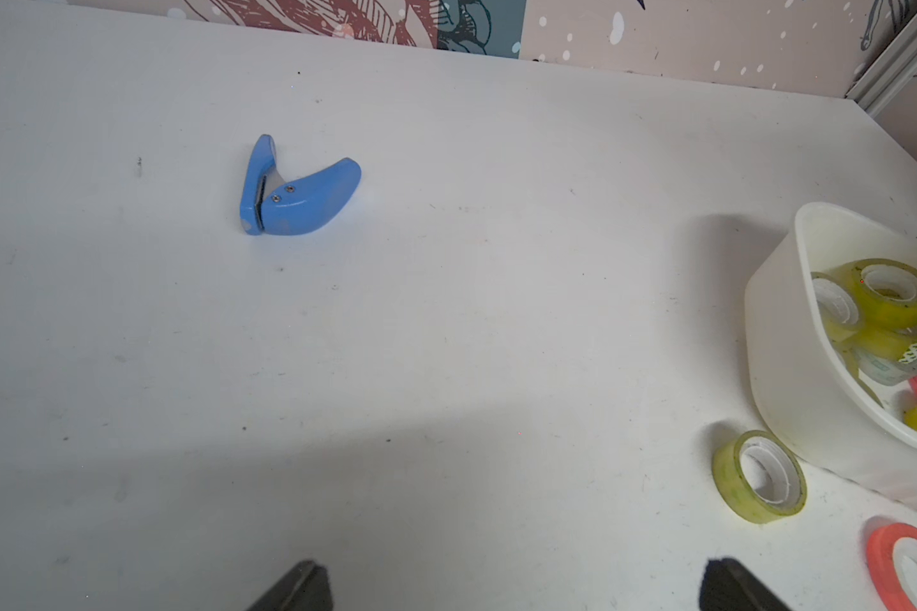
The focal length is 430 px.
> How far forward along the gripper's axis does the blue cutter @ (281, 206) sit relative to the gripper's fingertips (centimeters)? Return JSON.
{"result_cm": 16.1}
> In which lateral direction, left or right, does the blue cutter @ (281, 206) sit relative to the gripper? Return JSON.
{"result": "left"}
